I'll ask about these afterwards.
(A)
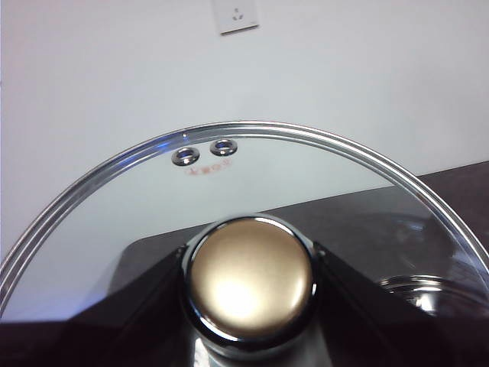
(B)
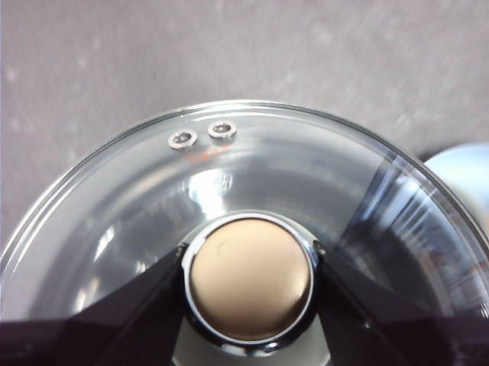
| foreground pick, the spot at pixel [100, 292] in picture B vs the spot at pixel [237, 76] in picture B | spot at pixel [100, 292] in picture B |
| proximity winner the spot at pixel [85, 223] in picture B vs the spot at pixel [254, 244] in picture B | spot at pixel [254, 244] in picture B |
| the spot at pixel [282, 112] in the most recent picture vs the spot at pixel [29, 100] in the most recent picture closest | spot at pixel [282, 112] in the most recent picture |
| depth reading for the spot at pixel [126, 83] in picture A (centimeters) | 76.3 |
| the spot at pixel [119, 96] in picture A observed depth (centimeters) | 77.3 |
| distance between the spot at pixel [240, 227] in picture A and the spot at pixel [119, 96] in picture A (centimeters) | 75.4 |
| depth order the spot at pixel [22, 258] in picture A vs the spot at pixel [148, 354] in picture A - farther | spot at pixel [22, 258] in picture A |
